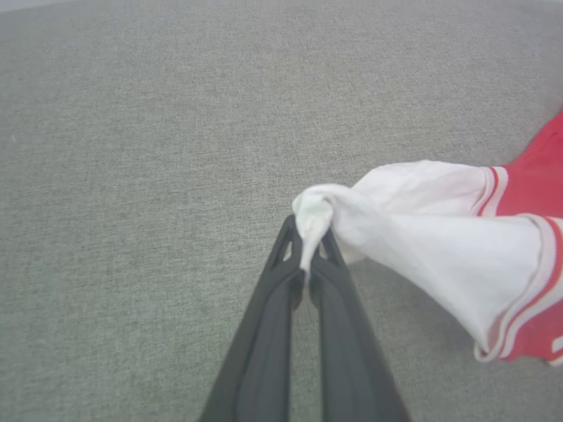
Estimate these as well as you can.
Relative to the camera, is the spot at (114, 158) farther off than the spot at (152, 254)? True or false?
Answer: True
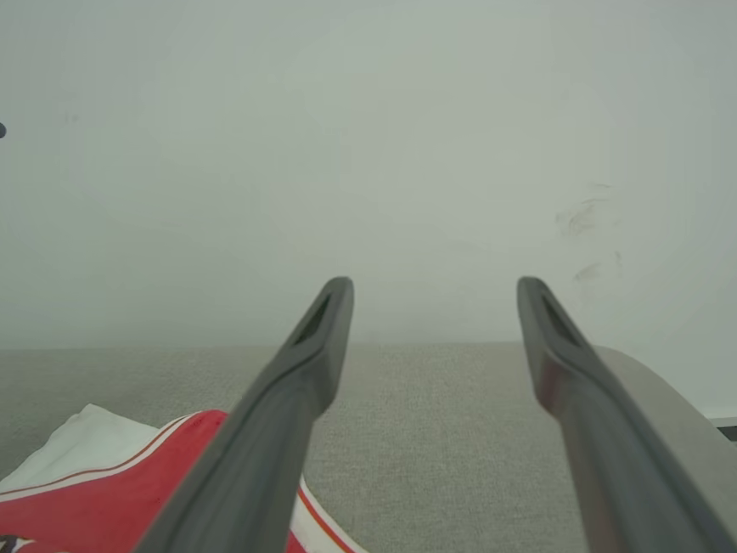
Relative to the camera, is the spot at (0, 416) farther off than the spot at (296, 456)? True or false?
Answer: True
